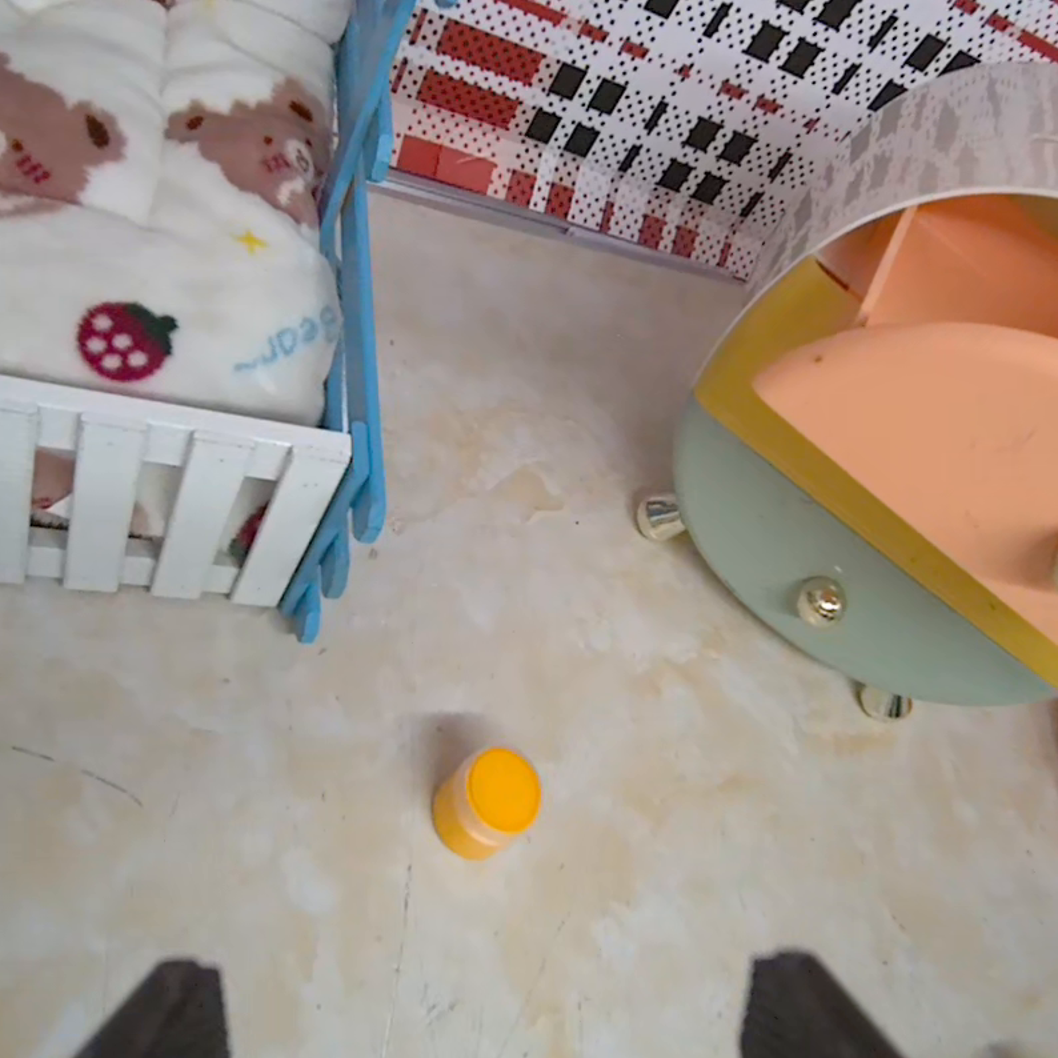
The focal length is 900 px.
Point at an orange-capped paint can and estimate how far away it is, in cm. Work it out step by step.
Pixel: (485, 802)
Opposite edges: (444, 843), (530, 764)
Span in pixels = sqrt((530 - 444)^2 + (843 - 764)^2) = 117 px
Actual span ≈ 4.3 cm
Distance from the camera = focal length * actual span / span in pixels = 900 * 4.3 / 117 = 33.1 cm
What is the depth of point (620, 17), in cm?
55.2
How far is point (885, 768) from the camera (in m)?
0.48
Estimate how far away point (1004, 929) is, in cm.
45.7
